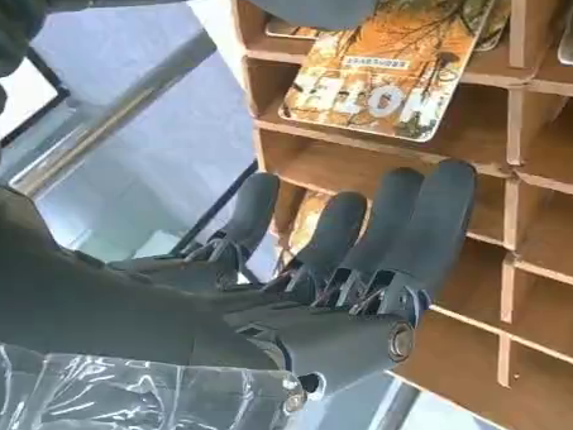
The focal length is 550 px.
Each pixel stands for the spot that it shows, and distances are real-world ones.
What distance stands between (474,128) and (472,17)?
0.101ft

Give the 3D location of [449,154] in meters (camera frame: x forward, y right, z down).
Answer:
(0.148, 0.046, -0.017)

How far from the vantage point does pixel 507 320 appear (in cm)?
15.8

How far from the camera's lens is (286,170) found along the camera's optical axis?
0.212m

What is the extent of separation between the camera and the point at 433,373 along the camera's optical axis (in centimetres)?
18.7

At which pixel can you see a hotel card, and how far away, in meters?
(388, 67), 0.147 meters

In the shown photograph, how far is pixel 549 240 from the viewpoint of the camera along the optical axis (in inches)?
5.62

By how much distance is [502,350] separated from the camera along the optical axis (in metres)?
0.164

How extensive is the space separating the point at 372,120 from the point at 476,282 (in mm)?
67

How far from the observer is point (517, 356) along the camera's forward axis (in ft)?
0.560

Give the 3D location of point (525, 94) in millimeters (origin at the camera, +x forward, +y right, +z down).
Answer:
(124, 58, -29)

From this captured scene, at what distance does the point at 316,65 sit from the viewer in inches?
6.51

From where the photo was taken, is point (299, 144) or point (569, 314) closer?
point (569, 314)

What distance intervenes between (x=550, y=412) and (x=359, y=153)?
0.107 meters

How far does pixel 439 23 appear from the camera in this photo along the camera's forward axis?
142 millimetres
